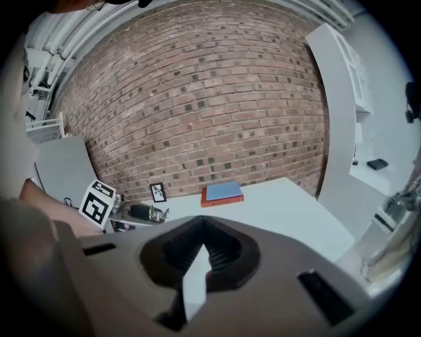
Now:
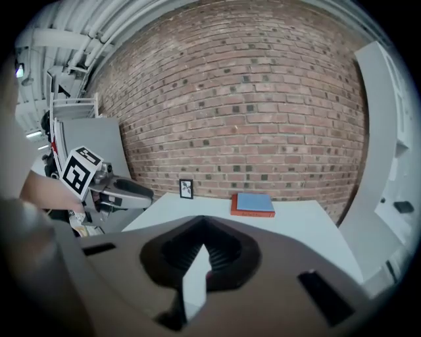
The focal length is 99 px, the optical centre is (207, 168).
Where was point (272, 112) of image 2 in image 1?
[222, 104]
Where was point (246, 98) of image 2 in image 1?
[196, 95]
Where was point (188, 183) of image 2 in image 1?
[158, 186]
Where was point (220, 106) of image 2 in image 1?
[174, 107]
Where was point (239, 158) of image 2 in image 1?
[199, 152]
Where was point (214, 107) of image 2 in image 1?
[168, 109]
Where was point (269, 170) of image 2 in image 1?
[231, 158]
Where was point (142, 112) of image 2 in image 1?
[104, 125]
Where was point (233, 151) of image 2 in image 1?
[193, 146]
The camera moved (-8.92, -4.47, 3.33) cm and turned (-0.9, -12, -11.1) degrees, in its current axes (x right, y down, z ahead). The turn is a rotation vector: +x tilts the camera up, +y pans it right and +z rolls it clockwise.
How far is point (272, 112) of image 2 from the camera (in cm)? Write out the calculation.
Same point in image 1: (222, 104)
Lens distortion: too large to triangulate
Depth ≈ 45.4 cm
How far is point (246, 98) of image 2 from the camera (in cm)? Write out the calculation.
Same point in image 1: (196, 95)
Lens distortion: too large to triangulate
Depth ≈ 46.5 cm
